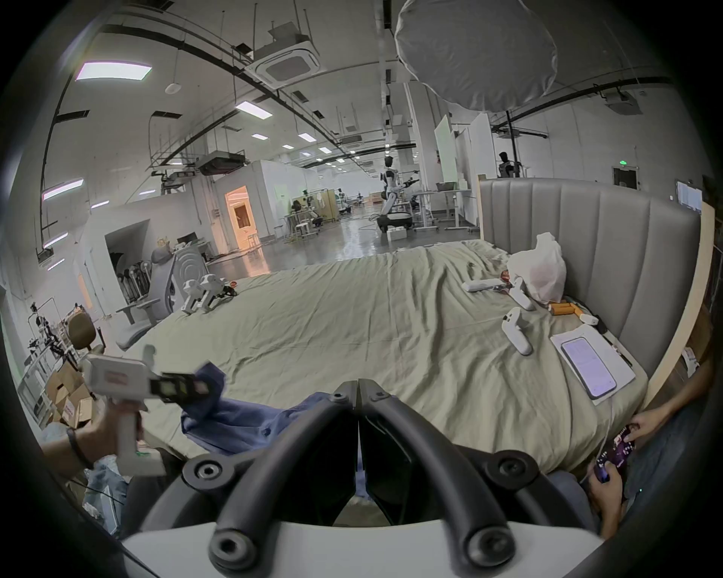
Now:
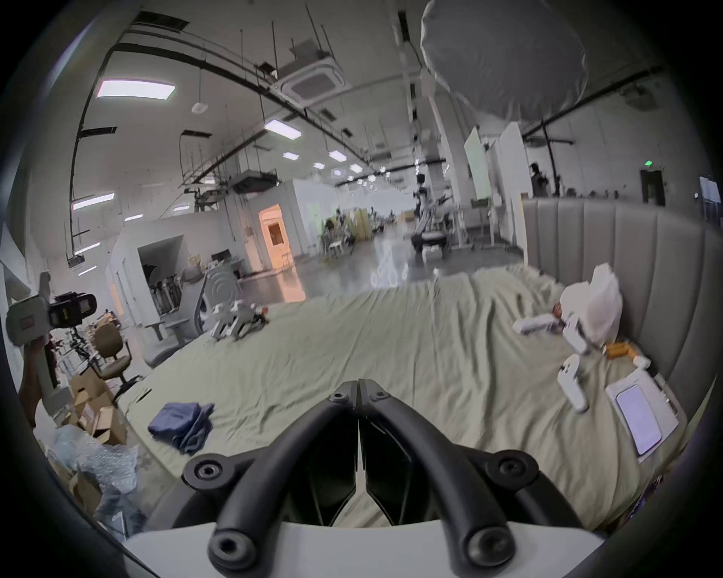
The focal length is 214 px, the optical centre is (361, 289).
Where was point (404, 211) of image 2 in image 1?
[371, 194]
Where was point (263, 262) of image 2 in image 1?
[229, 245]
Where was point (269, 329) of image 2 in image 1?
[238, 300]
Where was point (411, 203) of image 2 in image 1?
[378, 186]
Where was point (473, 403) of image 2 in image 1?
[421, 345]
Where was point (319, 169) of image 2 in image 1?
[288, 150]
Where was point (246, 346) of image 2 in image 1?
[216, 315]
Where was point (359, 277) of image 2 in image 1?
[324, 257]
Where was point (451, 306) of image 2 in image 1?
[406, 272]
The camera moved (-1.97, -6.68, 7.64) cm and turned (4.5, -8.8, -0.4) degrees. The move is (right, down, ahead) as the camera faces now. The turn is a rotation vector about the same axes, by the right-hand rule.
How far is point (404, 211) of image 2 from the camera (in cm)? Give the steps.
In image 1: (371, 194)
Lens distortion: small
Corrected for the turn = (371, 194) rotated by (-4.5, 8.8, 0.4) degrees = (404, 212)
Disparity in y = 212 - 211 = 1 px, too small to triangulate
Depth ~ 712.3 cm
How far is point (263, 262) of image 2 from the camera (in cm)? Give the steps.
In image 1: (229, 245)
Lens distortion: too large to triangulate
Depth ~ 750.1 cm
